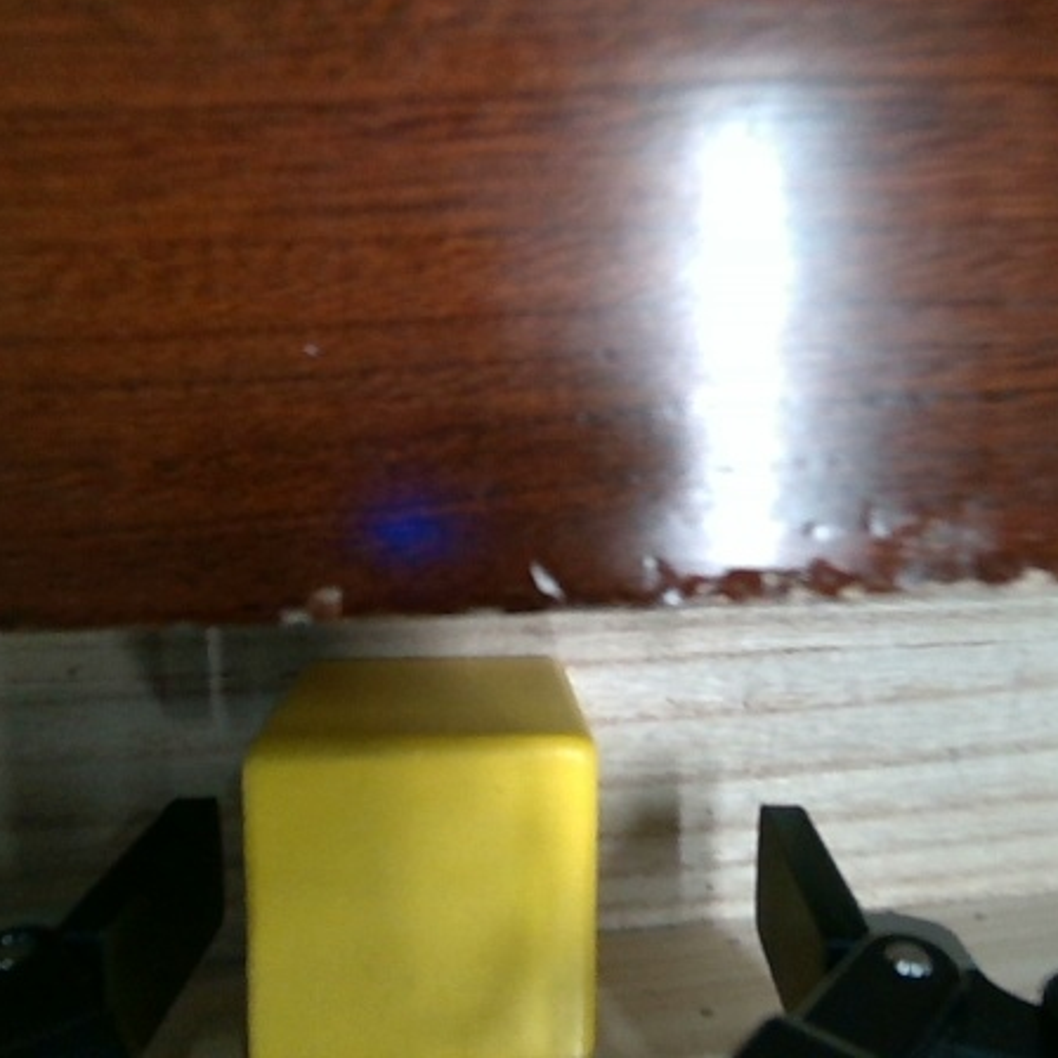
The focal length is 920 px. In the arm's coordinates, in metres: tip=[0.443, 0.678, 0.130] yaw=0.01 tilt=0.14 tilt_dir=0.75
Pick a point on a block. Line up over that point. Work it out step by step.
Block: pixel (421, 872)
Spot straight below the gripper: (498, 827)
Gap right in the picture: about -0.012 m
Gap up in the picture: about 0.010 m (measured in the arm's xy plane; from this camera angle, the point appears below the landing spot)
Picture right, in the arm's axes = (cos(yaw), sin(yaw)) = (cos(0.01), sin(0.01)) = (1.000, 0.010)
Picture up, in the arm's axes = (-sin(yaw), cos(yaw)) = (-0.010, 1.000)
Move = gap right * picture right + gap up * picture up = -0.012 * (1.000, 0.010) + 0.010 * (-0.010, 1.000) = (-0.012, 0.010) m
Goal = tip + move = (0.443, 0.678) + (-0.012, 0.010) = (0.431, 0.688) m
Length of the move = sqrt((-0.012)^2 + 0.010^2) = 0.016 m
Lined up to begin with (within 0.02 m)? 0.016 < 0.02, so yes
